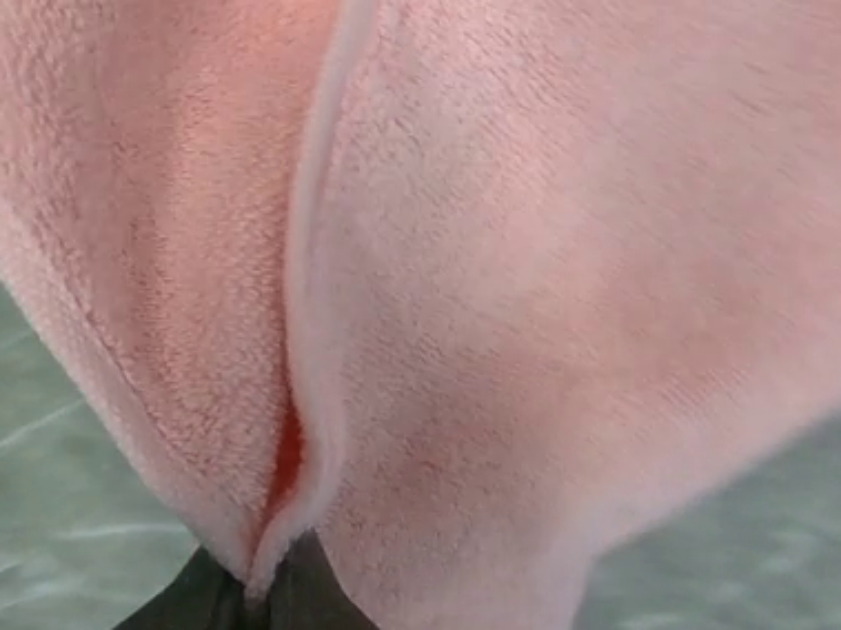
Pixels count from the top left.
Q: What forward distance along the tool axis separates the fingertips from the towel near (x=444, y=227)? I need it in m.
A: Roughly 0.052 m
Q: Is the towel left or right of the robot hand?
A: Right
